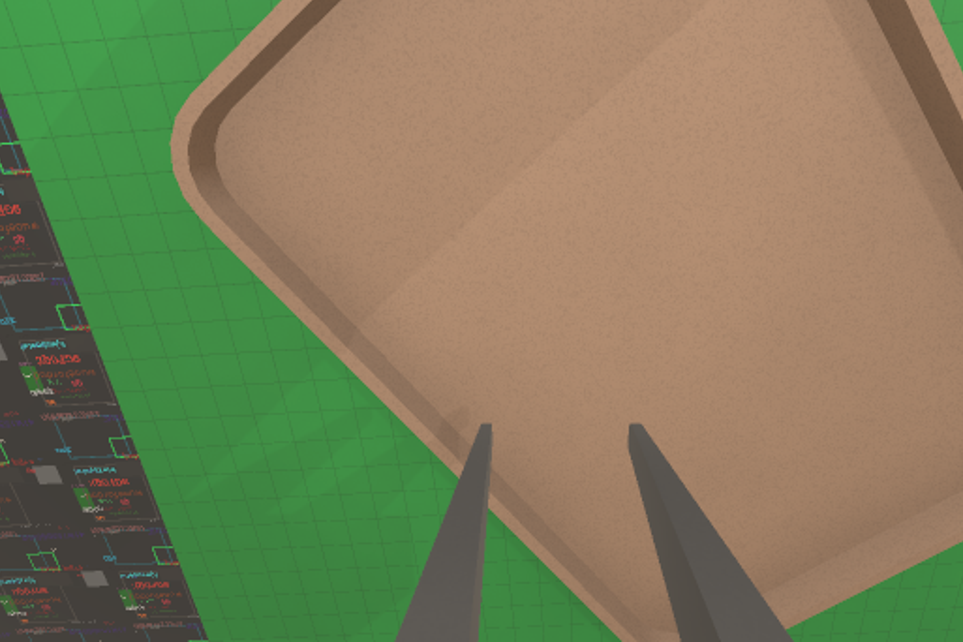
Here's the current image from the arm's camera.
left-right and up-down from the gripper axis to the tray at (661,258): 1.6 in right and 0.9 in up
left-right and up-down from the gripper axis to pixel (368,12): 2.2 in left and 3.9 in up
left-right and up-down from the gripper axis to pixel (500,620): 0.8 in left and 6.2 in down
